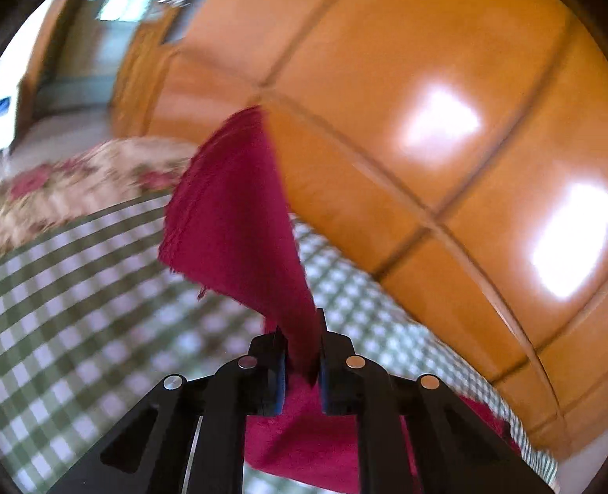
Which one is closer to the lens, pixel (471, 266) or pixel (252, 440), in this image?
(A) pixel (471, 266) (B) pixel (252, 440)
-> B
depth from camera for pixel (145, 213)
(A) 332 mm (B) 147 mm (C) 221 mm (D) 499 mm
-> C
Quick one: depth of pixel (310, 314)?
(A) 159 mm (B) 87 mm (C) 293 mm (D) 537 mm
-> B
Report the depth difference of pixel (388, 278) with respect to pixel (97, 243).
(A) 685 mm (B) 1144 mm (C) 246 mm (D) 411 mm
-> C
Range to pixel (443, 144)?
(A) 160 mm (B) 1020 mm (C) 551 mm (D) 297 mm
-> D
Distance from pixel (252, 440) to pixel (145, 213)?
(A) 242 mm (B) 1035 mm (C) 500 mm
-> A
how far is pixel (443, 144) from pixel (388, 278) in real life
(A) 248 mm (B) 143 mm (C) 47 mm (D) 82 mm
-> A
